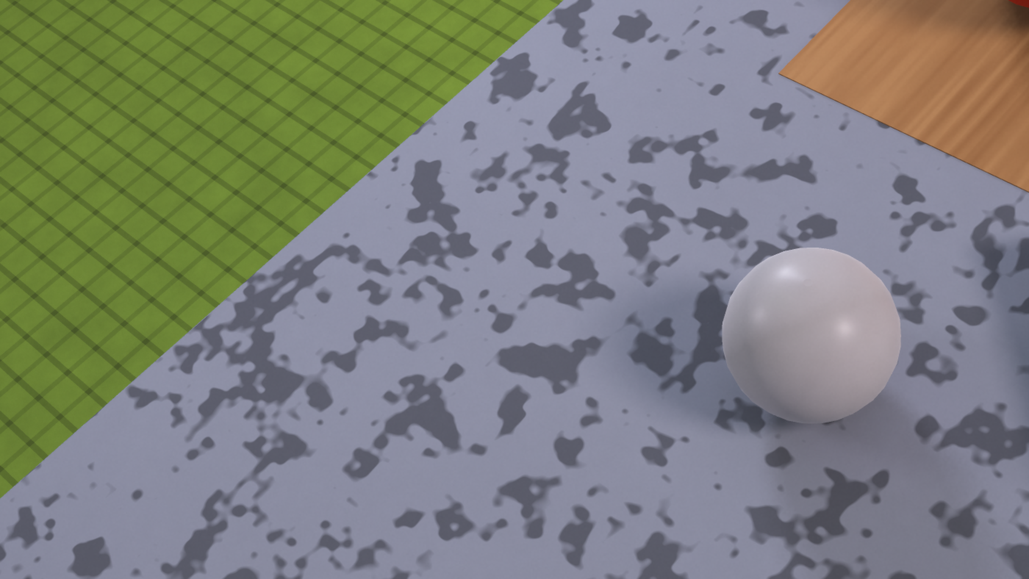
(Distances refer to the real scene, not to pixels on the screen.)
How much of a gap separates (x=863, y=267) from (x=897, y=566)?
0.215 ft

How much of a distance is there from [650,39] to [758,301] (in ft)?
0.428

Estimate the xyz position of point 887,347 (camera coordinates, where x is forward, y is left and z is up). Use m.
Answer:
(0.340, -0.081, -0.013)

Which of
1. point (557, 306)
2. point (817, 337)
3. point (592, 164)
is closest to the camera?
point (817, 337)

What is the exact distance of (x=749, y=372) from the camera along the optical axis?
1.128 feet

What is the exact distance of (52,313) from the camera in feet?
5.460

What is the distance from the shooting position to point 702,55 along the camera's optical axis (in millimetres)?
441

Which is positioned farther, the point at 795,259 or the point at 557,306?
the point at 557,306

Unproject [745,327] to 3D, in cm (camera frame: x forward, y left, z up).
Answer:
(34.3, -5.1, -0.8)

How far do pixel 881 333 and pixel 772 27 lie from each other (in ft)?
0.438

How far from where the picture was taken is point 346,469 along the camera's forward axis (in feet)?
1.241

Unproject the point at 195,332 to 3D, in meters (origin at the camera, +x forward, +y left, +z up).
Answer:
(0.412, 0.084, -0.011)

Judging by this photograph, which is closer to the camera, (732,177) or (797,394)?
(797,394)

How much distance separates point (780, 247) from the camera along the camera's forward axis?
0.395m

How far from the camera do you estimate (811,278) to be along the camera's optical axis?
339 millimetres

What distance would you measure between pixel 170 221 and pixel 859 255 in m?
1.405

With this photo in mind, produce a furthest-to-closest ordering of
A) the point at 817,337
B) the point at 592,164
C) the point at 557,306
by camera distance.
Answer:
the point at 592,164
the point at 557,306
the point at 817,337

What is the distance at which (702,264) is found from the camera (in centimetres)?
39.6

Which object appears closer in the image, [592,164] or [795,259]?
[795,259]

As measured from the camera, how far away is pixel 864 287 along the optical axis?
0.340 meters

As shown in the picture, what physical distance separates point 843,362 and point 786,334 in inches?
0.53

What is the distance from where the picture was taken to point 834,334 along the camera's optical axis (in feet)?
1.096

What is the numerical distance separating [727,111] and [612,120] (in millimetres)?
31
